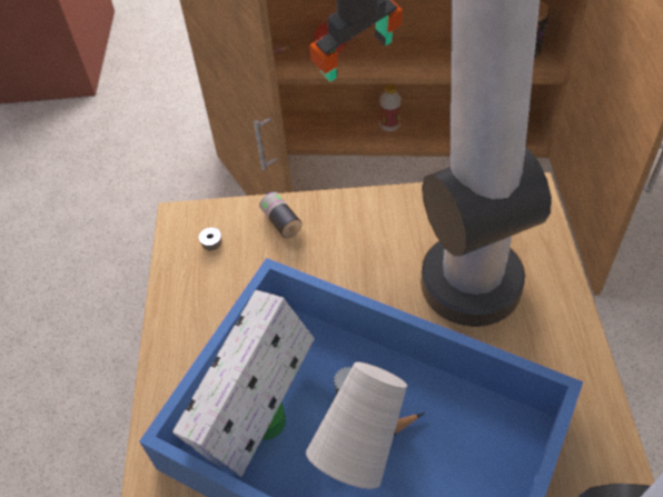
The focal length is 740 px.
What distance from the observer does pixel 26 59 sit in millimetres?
2119

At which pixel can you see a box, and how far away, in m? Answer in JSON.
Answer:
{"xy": [246, 384], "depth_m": 0.747}

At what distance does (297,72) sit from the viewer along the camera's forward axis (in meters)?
1.839

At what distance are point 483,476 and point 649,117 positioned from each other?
837mm

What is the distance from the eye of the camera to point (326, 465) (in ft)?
2.298

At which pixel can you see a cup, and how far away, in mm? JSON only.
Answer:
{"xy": [359, 427], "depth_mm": 698}

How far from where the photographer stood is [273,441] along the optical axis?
82.1 centimetres

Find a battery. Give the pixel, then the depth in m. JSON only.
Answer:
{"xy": [280, 215], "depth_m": 0.987}

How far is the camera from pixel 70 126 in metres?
2.168

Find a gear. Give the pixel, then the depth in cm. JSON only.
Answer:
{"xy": [210, 239], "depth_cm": 99.0}

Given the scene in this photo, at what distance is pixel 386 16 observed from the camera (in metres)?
0.977

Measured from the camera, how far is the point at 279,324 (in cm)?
77.6

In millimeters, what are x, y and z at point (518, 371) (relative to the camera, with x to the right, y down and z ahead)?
(198, 131, 790)

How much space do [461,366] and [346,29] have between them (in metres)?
0.440

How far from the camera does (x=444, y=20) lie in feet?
6.085

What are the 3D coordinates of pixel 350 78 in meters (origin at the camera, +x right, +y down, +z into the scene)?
(0.048, -0.421, 1.815)
